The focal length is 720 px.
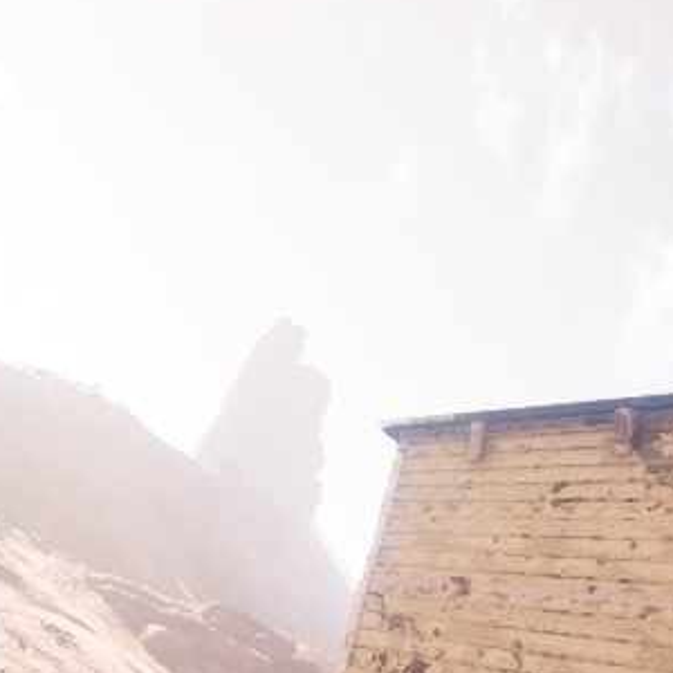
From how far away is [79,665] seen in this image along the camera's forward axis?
64.1 ft

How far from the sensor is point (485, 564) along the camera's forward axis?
784cm

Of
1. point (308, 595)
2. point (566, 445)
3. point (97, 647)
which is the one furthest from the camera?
point (308, 595)

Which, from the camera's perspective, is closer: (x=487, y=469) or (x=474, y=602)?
(x=474, y=602)

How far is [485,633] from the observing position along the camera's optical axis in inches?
289

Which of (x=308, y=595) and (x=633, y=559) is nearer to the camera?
(x=633, y=559)

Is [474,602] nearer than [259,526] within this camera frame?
Yes

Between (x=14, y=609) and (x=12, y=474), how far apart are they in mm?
19282

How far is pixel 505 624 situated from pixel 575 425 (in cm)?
239

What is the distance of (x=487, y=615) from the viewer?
744cm

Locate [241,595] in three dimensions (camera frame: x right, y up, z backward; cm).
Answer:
(-835, -2296, -6179)

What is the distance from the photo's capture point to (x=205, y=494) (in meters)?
67.5

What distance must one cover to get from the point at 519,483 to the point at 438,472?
116 centimetres

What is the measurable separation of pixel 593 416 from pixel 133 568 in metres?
40.5

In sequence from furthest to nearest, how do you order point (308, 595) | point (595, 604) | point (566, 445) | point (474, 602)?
point (308, 595) > point (566, 445) > point (474, 602) > point (595, 604)

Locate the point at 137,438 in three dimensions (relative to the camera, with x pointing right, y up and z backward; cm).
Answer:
(-1736, -924, -6218)

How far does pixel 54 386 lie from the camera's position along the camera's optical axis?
51.0 meters

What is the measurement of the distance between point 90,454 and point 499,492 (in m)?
44.2

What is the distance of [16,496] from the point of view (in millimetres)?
36794

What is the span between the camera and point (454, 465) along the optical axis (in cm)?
896

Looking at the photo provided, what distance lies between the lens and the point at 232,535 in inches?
2691

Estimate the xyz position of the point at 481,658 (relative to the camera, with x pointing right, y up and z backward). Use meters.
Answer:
(1.47, -3.31, -7.20)

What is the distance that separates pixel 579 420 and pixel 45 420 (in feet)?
144
